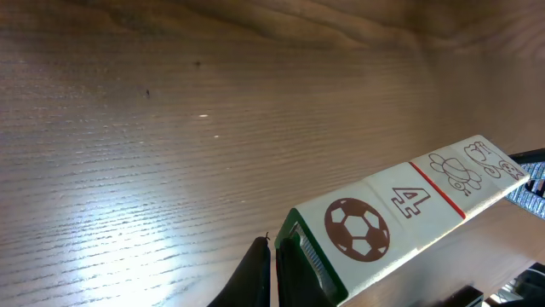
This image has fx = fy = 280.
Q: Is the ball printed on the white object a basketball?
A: No, the printed ball is a soccer ball, not a basketball.
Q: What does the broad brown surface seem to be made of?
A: It seems to be made of wood, with a visible grain.
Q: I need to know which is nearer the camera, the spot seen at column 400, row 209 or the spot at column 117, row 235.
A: The spot seen at column 400, row 209 is closest.
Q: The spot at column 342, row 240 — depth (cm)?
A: 8.1 cm, roughly.
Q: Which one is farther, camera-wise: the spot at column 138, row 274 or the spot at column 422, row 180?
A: The spot at column 138, row 274 is deeper.
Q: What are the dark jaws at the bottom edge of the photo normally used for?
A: They are normally used for gripping and picking up objects.
